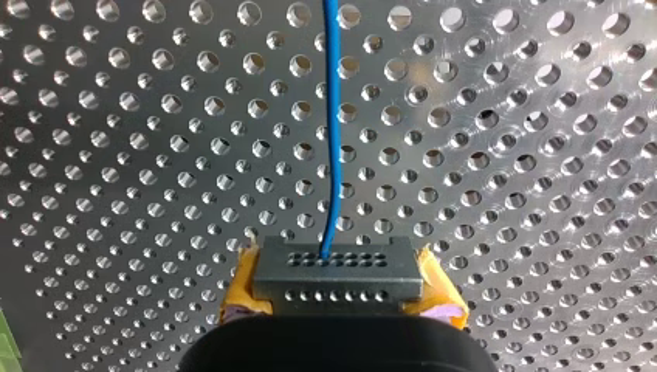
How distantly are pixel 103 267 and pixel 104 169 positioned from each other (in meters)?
0.070

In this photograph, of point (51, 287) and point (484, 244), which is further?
point (51, 287)

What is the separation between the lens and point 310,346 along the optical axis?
0.234 feet

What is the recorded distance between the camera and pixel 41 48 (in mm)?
206

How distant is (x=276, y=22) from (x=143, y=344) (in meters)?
0.235

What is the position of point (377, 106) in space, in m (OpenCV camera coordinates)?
(0.020, -0.040, 0.203)

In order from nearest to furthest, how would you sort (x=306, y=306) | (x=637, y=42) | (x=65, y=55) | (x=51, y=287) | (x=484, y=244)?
1. (x=306, y=306)
2. (x=637, y=42)
3. (x=65, y=55)
4. (x=484, y=244)
5. (x=51, y=287)

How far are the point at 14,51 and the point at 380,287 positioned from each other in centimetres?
20.1

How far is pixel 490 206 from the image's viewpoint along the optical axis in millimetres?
224

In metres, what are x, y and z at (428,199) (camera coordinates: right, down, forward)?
(0.048, 0.000, 0.229)

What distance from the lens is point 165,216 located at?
0.820ft

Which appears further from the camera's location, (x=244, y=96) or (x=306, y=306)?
(x=244, y=96)

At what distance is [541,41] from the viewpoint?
181 mm

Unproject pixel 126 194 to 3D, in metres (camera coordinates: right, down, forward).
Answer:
(-0.107, -0.002, 0.245)

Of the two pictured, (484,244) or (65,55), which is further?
(484,244)

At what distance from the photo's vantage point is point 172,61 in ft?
0.668

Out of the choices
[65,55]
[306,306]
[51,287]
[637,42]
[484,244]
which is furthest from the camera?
[51,287]

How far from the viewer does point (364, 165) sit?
0.718 feet

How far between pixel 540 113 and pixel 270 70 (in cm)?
11.7

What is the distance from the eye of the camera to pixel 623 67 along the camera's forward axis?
18.3 cm

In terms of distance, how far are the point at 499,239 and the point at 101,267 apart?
22.5cm

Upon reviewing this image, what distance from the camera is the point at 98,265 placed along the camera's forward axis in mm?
276
